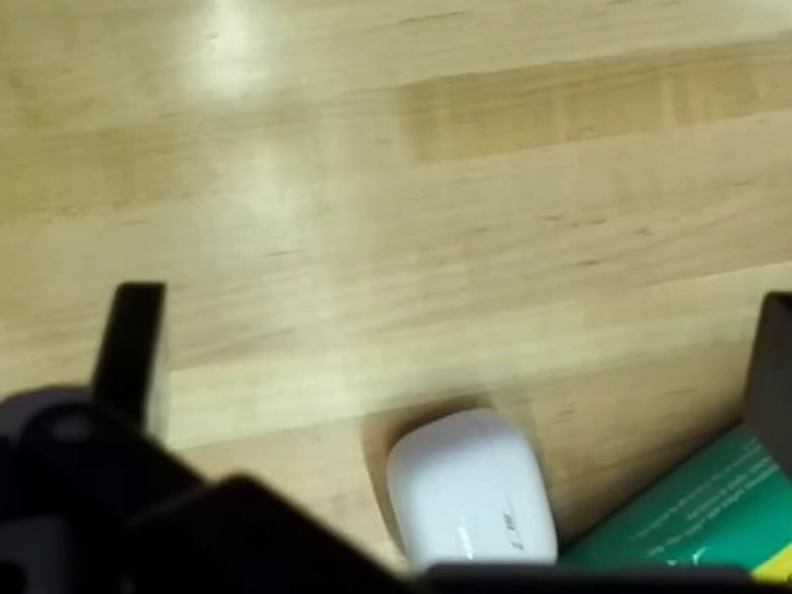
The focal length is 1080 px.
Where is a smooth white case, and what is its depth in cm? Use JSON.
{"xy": [465, 471], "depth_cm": 33.0}
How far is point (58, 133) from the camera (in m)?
0.316
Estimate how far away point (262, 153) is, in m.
0.329
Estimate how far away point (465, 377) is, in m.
0.356
